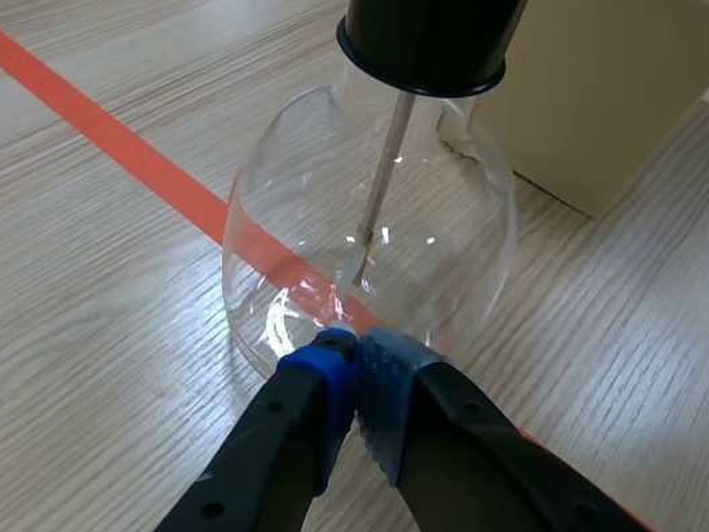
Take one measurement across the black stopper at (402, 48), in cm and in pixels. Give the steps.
Physical size ≈ 3.6 cm
Endpoints: (340, 48), (507, 48)
Size in pixels = 507 - 340 = 167 px
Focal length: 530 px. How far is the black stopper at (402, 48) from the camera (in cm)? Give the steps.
Depth = focal length · physical size / size in pixels = 530 · 3.6 / 167 = 11.4 cm
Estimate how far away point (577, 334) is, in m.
0.228
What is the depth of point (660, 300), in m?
0.245
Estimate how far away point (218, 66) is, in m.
0.306
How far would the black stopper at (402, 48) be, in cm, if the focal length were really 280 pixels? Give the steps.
Depth = focal length · physical size / size in pixels = 280 · 3.6 / 167 = 6.0 cm
